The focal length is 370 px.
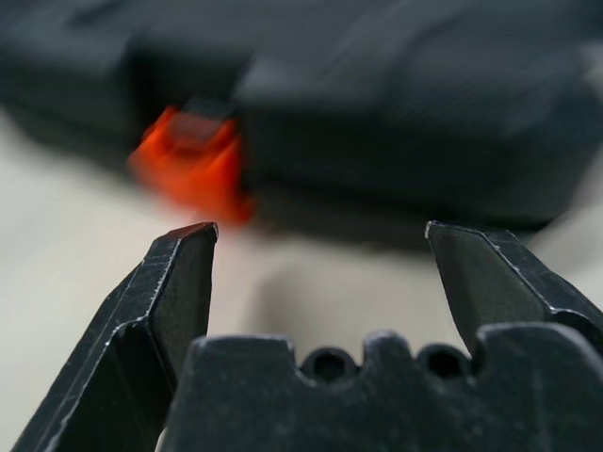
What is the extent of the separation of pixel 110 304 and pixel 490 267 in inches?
2.75

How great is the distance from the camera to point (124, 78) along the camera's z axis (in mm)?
113

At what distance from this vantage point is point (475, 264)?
78 mm

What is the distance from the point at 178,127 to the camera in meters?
0.11

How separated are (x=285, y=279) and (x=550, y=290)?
0.07 m

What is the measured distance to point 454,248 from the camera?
0.09 meters

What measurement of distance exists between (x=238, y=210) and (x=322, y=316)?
4.4 centimetres

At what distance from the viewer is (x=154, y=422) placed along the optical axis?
63 mm

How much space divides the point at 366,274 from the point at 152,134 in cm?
7.8

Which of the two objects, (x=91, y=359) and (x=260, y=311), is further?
(x=260, y=311)

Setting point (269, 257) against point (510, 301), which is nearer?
point (510, 301)

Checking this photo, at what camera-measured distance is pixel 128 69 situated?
0.370 ft

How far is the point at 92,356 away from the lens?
0.05 metres

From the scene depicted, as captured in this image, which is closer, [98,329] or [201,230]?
[98,329]

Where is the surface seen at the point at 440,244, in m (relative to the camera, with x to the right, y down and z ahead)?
(0.035, 0.005, 0.091)

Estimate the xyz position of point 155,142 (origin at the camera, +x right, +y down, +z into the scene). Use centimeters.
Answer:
(-4.2, -2.4, 11.0)

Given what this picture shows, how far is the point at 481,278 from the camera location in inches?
2.97
